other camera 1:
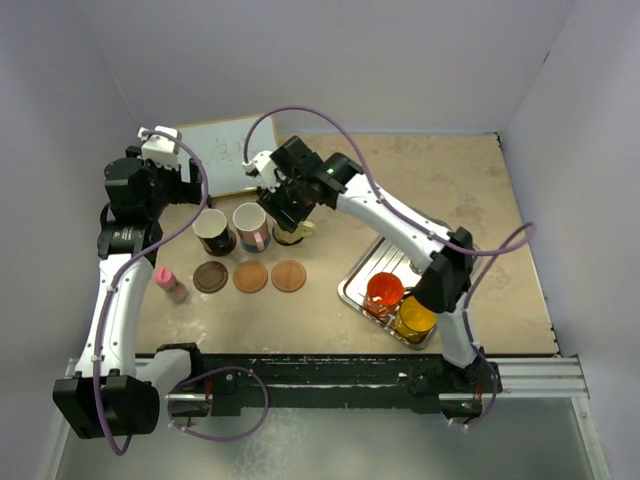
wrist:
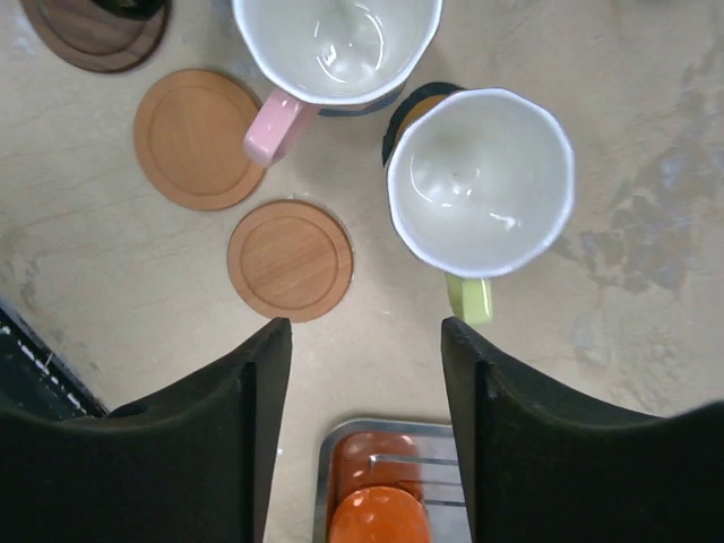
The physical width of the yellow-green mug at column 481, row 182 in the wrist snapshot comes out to 3.2 in.
